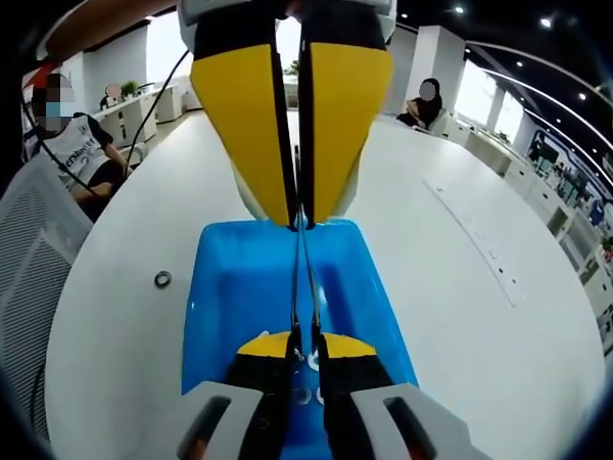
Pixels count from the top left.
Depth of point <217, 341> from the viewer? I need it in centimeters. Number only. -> 13.2
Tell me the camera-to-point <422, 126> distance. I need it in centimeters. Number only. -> 187.3
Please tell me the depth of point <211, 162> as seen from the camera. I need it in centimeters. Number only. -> 34.3
